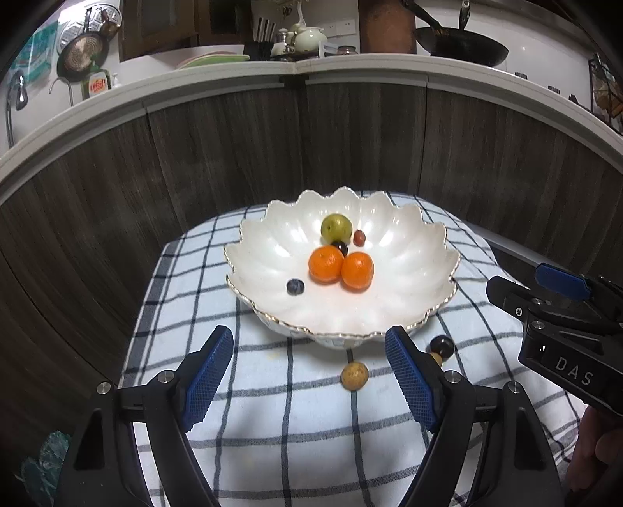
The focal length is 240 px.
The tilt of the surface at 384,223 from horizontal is 50 deg.
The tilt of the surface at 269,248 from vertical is 43 deg.
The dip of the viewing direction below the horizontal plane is 38 deg.
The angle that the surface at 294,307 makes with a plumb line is 80 deg.
